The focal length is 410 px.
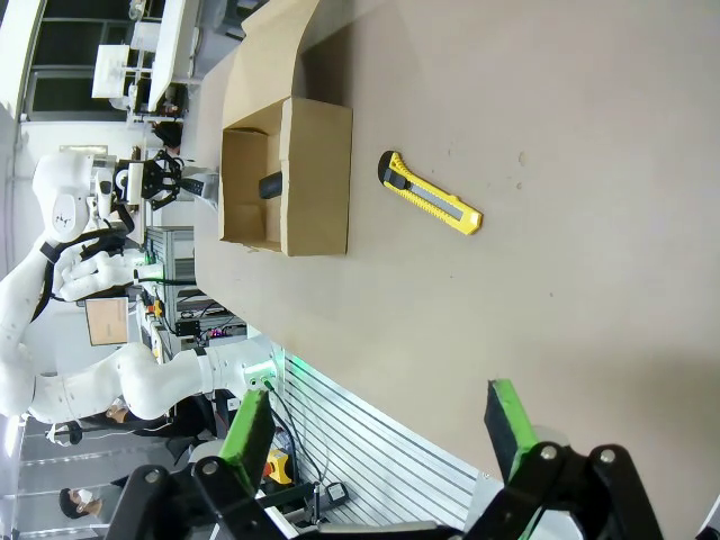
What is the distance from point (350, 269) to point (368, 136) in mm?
162

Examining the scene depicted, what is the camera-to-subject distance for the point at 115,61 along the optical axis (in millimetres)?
3476

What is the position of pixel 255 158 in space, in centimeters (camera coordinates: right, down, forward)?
(-17.6, -20.0, 64.7)

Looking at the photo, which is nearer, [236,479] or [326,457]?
[236,479]

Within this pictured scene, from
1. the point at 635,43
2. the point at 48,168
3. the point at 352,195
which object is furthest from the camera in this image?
the point at 48,168

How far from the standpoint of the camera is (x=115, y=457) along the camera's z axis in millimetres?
3417

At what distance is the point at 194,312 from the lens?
8.139 ft

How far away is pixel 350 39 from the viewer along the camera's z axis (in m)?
0.463

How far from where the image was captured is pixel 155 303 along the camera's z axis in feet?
7.397

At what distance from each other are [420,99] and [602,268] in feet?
0.798

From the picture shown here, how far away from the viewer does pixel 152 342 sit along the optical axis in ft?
8.079

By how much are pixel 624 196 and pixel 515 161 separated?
98 millimetres

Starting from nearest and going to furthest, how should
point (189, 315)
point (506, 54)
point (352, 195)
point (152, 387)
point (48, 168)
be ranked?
1. point (506, 54)
2. point (352, 195)
3. point (48, 168)
4. point (152, 387)
5. point (189, 315)

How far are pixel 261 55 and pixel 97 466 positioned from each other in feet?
14.319

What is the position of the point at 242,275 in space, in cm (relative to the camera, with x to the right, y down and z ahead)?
(-23.8, -0.5, 79.2)

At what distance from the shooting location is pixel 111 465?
130.23 inches

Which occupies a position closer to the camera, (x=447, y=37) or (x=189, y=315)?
(x=447, y=37)

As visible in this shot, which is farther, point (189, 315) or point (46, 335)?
point (46, 335)

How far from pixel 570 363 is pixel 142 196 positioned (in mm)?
772

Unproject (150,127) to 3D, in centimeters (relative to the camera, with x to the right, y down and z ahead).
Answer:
(-280.7, -199.4, 466.3)

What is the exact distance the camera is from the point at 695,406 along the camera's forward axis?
19.8 cm

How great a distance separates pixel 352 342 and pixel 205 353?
0.579 meters

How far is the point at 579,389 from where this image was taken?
0.896ft
